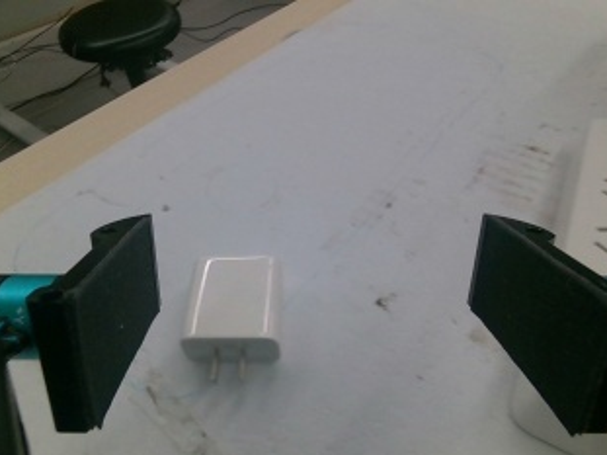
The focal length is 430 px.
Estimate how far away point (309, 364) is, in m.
0.211
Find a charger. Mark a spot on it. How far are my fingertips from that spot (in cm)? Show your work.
Where the fingertips would meet: pixel (313, 262), depth ≈ 11.4 cm
Charger: pixel (229, 334), depth ≈ 19.3 cm
Ahead = object depth − fingertip depth = 19.3 − 11.4 = 7.9 cm
Right of the fingertips ≈ -3.2 cm
Down from the fingertips ≈ 3.8 cm
Distance = √(ahead² + right² + down²) = √(7.9² + (-3.2)² + 3.8²) = 9.3 cm
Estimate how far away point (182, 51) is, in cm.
194.0
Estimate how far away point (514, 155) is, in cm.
30.3
